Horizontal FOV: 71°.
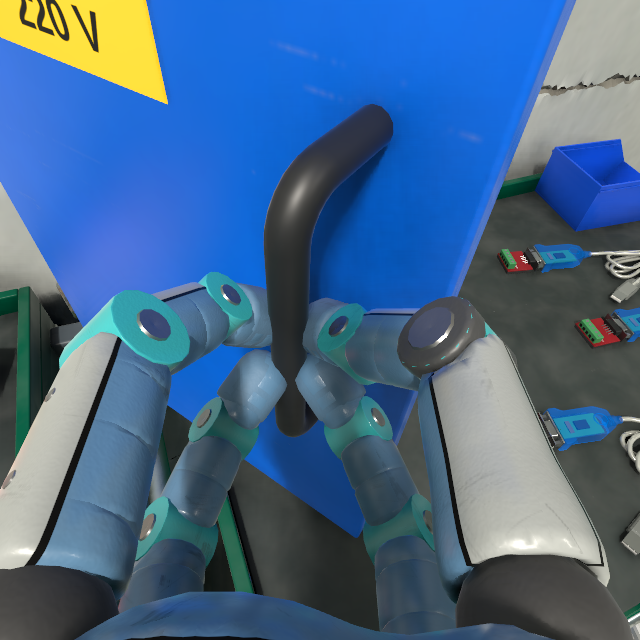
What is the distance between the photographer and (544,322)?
489mm

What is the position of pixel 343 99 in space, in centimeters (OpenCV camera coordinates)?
(0.5, -5.1, 10.4)

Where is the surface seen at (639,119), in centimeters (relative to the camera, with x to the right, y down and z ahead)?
(49.1, -30.8, 69.3)

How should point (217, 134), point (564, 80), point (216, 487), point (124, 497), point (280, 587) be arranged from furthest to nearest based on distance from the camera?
point (564, 80), point (280, 587), point (217, 134), point (216, 487), point (124, 497)

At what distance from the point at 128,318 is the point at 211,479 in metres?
0.056

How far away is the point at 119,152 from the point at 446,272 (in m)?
0.132

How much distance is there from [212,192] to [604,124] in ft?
2.409

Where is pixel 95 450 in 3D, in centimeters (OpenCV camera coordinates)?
(-2.6, 1.5, 5.2)

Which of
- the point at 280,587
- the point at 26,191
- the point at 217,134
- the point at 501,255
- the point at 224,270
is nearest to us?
the point at 217,134

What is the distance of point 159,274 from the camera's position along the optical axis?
0.722ft

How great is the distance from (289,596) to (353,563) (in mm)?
50

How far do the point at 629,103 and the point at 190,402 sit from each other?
0.740m

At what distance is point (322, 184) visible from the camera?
86 millimetres

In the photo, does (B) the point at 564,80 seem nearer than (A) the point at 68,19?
No

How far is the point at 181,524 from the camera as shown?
102 millimetres

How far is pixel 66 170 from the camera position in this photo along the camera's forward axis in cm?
20.6

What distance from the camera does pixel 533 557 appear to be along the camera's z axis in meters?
0.045

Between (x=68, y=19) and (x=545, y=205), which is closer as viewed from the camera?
(x=68, y=19)

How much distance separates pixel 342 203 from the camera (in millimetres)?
124

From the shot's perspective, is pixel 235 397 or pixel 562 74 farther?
pixel 562 74

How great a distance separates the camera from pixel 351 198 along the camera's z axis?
12.1cm

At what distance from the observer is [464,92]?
0.088 metres
